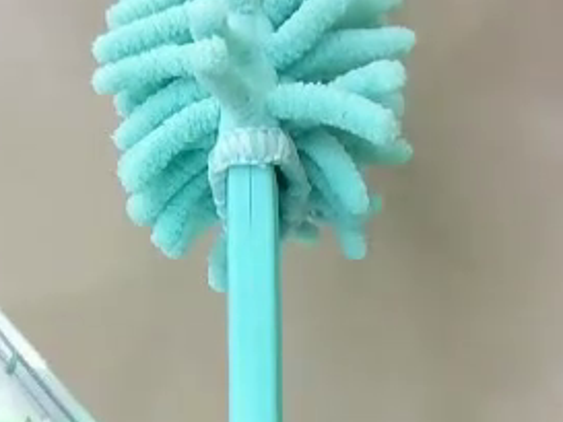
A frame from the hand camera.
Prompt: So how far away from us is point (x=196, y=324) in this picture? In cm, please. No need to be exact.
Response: Around 46 cm

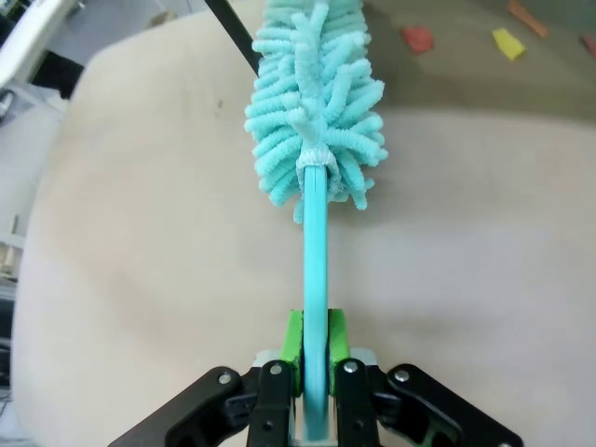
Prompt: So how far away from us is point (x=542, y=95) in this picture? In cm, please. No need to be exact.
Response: Around 21 cm

